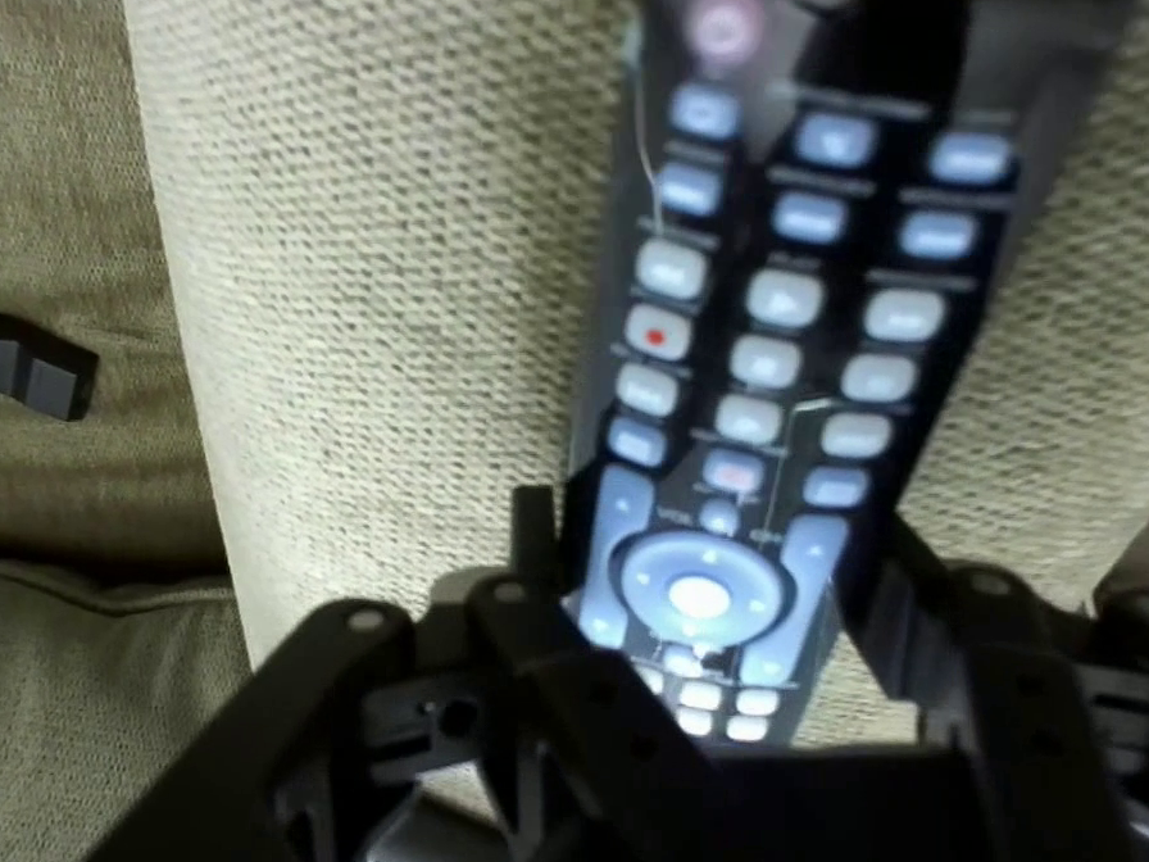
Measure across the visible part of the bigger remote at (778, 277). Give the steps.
Real size: about 4.9 cm
Endpoints: (609, 198), (962, 363)
Apparent size = sqrt((962 - 609)^2 + (363 - 198)^2) = 390 px
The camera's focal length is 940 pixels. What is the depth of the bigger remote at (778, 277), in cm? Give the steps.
Distance = focal length * real size / apparent size = 940 * 4.9 / 390 = 11.8 cm
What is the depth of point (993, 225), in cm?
10.8
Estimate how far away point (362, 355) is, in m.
0.181
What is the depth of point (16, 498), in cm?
56.7
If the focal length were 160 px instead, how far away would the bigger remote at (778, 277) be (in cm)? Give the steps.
Distance = focal length * real size / apparent size = 160 * 4.9 / 390 = 2.0 cm
